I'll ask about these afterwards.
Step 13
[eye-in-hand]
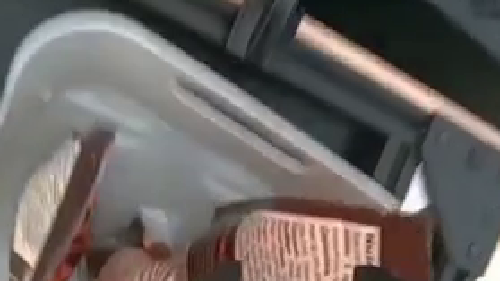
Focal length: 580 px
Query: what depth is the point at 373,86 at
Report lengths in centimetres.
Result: 26.1 cm
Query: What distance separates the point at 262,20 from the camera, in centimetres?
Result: 23.3 cm
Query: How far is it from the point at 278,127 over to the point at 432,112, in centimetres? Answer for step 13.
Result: 11.5 cm
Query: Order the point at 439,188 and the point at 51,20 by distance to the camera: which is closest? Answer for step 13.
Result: the point at 51,20
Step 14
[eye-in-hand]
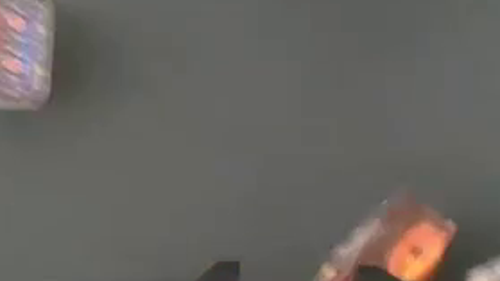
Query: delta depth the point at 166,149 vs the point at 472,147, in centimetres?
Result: 5.5 cm
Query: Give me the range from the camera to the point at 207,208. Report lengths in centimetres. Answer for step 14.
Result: 28.4 cm
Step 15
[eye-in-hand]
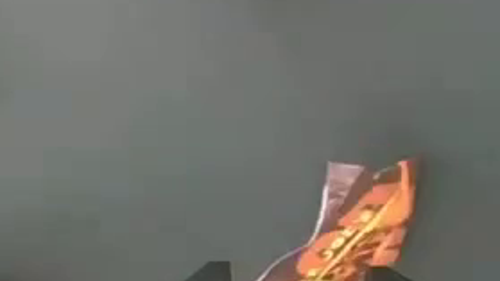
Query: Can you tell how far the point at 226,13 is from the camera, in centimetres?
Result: 27.8 cm
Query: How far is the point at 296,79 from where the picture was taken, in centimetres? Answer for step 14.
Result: 27.4 cm
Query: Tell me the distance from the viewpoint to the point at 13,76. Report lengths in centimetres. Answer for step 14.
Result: 30.6 cm
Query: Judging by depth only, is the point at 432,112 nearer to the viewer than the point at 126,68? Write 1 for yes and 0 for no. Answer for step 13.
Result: 0
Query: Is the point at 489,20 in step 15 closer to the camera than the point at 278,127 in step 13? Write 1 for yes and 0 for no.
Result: 0
